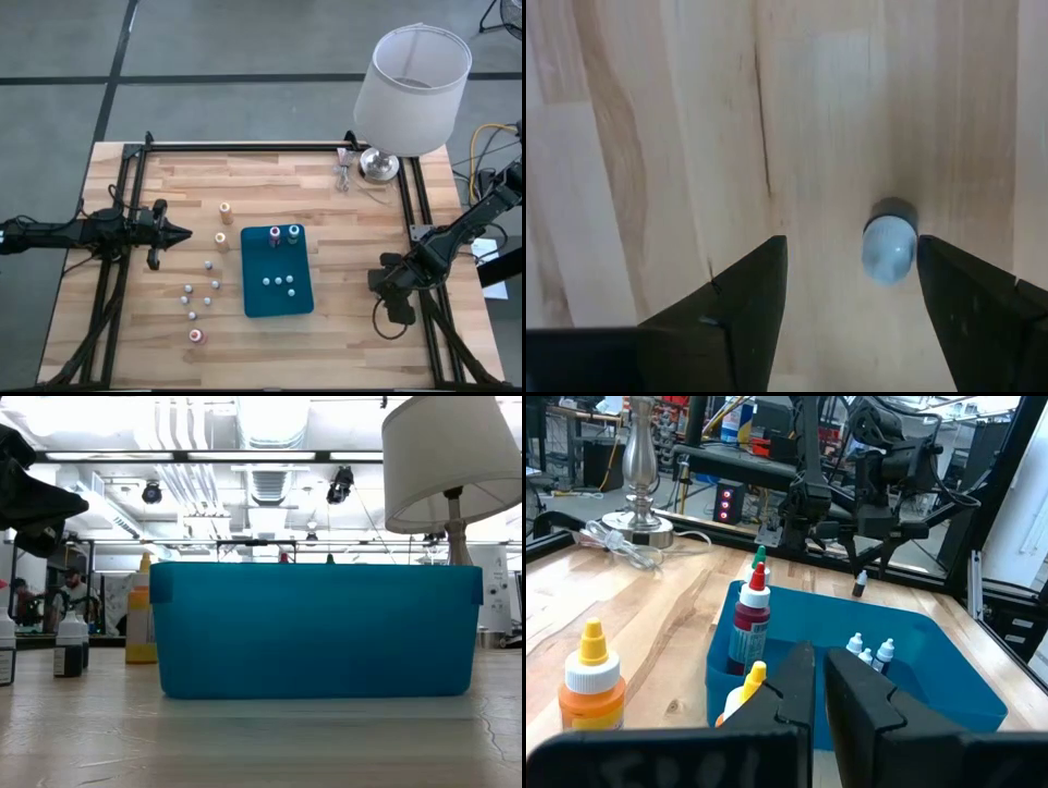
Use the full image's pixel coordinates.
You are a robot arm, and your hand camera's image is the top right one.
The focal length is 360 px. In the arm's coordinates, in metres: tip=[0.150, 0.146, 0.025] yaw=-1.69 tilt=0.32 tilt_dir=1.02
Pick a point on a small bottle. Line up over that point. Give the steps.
Small bottle: at (891, 249)
Where the gripper would land: (861, 256)
Gap right in the image ≈ 0.009 m
Gap up in the image ≈ 0.004 m
Image right, in the arm's axes = (cos(yaw), sin(yaw)) = (cos(-1.69), sin(-1.69)) = (-0.119, -0.993)
Image up, in the arm's axes = (-sin(yaw), cos(yaw)) = (0.993, -0.119)
Move = gap right × image right + gap up × image up = 0.009 × (-0.119, -0.993) + 0.004 × (0.993, -0.119) = (0.003, -0.009) m
Goal = tip + move = (0.150, 0.146) + (0.003, -0.009) = (0.153, 0.137) m
Length of the move = √(0.003² + (-0.009)²) = 0.009 m
Lined up before the move (within 0.02 m)? 0.009 < 0.02, so yes
